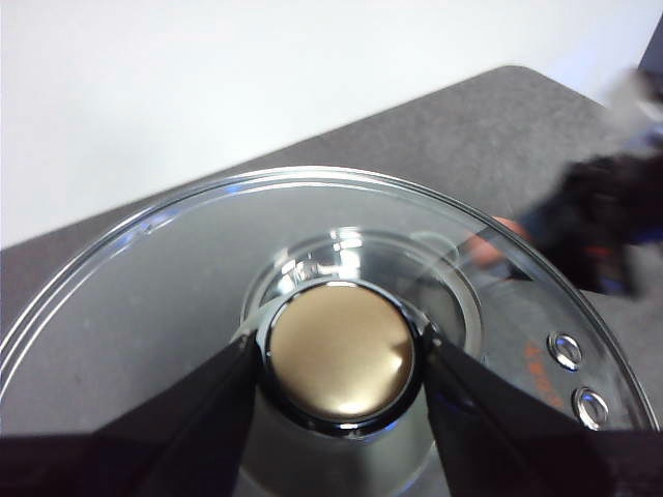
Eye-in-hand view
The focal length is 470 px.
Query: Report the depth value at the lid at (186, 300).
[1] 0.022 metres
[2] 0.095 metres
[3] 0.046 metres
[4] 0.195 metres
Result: [4]
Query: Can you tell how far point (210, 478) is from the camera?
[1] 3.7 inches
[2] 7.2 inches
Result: [1]
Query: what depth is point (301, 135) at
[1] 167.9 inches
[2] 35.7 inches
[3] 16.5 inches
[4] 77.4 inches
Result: [2]
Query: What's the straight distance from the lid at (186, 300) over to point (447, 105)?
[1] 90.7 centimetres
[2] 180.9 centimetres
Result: [1]
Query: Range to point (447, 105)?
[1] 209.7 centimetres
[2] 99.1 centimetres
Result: [2]
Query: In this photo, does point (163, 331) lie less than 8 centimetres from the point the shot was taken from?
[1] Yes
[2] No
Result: [2]
